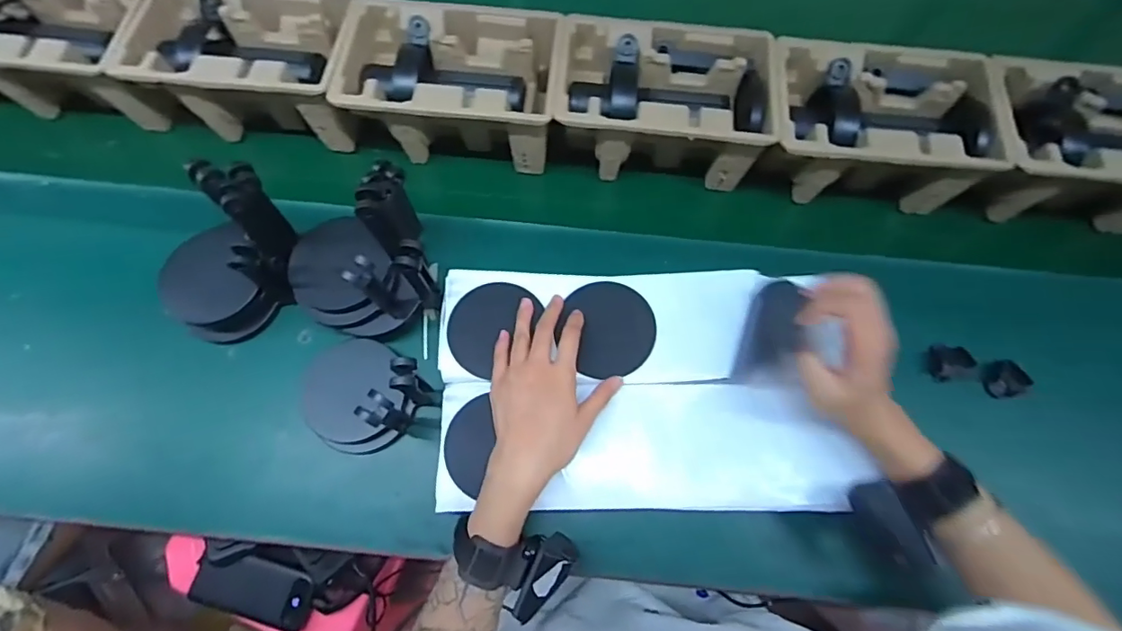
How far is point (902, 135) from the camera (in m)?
0.520
